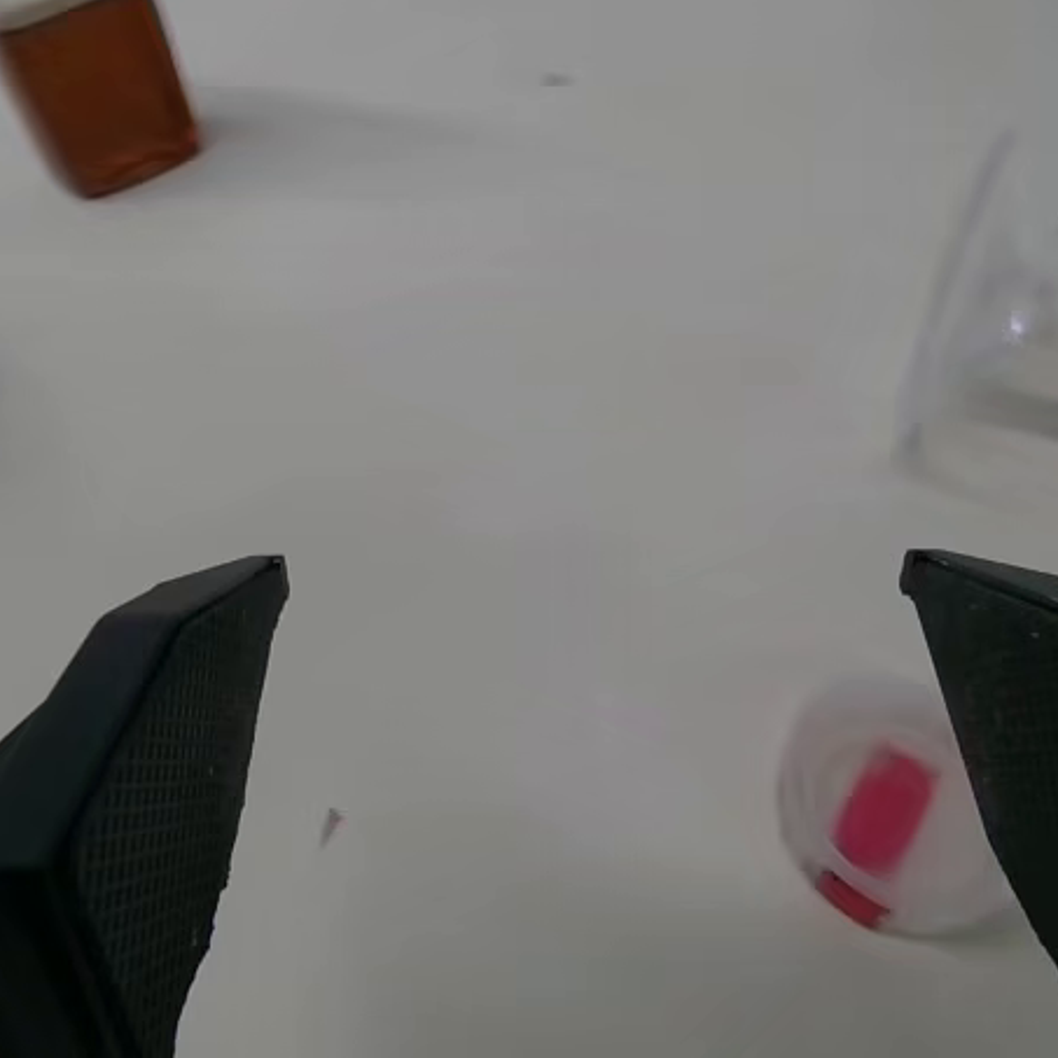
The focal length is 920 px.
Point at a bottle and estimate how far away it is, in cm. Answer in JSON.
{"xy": [61, 8], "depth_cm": 29.0}
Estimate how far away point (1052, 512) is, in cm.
19.9
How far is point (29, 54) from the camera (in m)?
0.291
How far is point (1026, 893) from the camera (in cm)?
7.9
